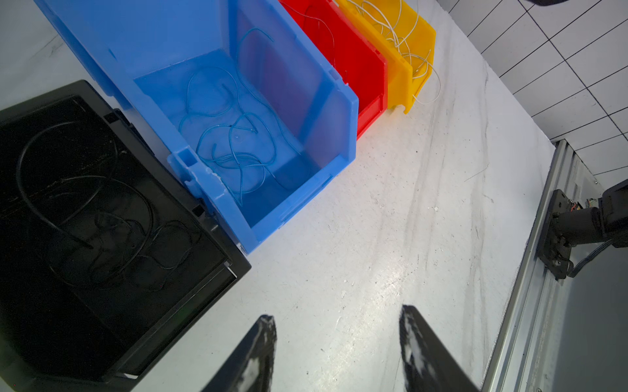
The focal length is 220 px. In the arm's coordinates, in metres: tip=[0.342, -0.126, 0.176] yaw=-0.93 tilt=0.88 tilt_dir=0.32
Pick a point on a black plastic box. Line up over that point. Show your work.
Black plastic box: at (110, 281)
Going straight down, the gripper lands at: (272, 298)
Gap right in the image ≈ -0.139 m
Gap up in the image ≈ 0.016 m
Image right, in the arm's axes = (cos(yaw), sin(yaw)) = (cos(-0.93), sin(-0.93)) = (0.598, -0.802)
Image up, in the arm's axes = (-sin(yaw), cos(yaw)) = (0.802, 0.598)
Move = gap right × image right + gap up × image up = -0.139 × (0.598, -0.802) + 0.016 × (0.802, 0.598) = (-0.070, 0.121) m
Goal = tip + move = (0.342, -0.126) + (-0.070, 0.121) = (0.272, -0.005) m
Length of the move = √((-0.070)² + 0.121²) = 0.140 m
Already lined up (within 0.02 m)? 0.140 ≥ 0.02, so no
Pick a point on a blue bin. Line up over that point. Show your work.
Blue bin: at (219, 70)
Going straight down, the gripper lands at: (272, 298)
Gap right in the image ≈ -0.087 m
Gap up in the image ≈ 0.251 m
Image right, in the arm's axes = (cos(yaw), sin(yaw)) = (cos(-0.93), sin(-0.93)) = (0.598, -0.802)
Image up, in the arm's axes = (-sin(yaw), cos(yaw)) = (0.802, 0.598)
Move = gap right × image right + gap up × image up = -0.087 × (0.598, -0.802) + 0.251 × (0.802, 0.598) = (0.149, 0.220) m
Goal = tip + move = (0.342, -0.126) + (0.149, 0.220) = (0.491, 0.094) m
Length of the move = √(0.149² + 0.220²) = 0.266 m
Already lined up (within 0.02 m)? 0.266 ≥ 0.02, so no
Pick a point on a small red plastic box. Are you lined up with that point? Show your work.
Small red plastic box: at (343, 45)
Going straight down, the gripper lands at: (272, 298)
Gap right in the image ≈ 0.064 m
Gap up in the image ≈ 0.299 m
Image right, in the arm's axes = (cos(yaw), sin(yaw)) = (cos(-0.93), sin(-0.93)) = (0.598, -0.802)
Image up, in the arm's axes = (-sin(yaw), cos(yaw)) = (0.802, 0.598)
Move = gap right × image right + gap up × image up = 0.064 × (0.598, -0.802) + 0.299 × (0.802, 0.598) = (0.278, 0.127) m
Goal = tip + move = (0.342, -0.126) + (0.278, 0.127) = (0.620, 0.001) m
Length of the move = √(0.278² + 0.127²) = 0.306 m
Lined up (within 0.02 m)? 0.306 ≥ 0.02, so no
